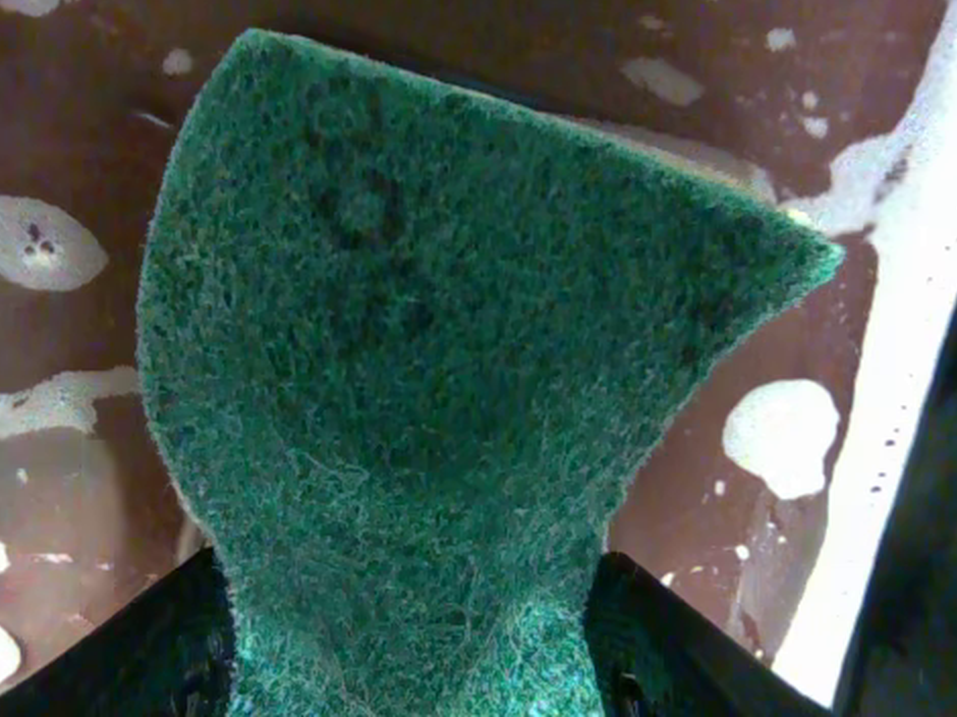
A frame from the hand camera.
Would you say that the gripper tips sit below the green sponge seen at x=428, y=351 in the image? yes
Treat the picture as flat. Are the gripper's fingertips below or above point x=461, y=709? above
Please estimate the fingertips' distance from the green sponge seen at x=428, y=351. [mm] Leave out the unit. 41
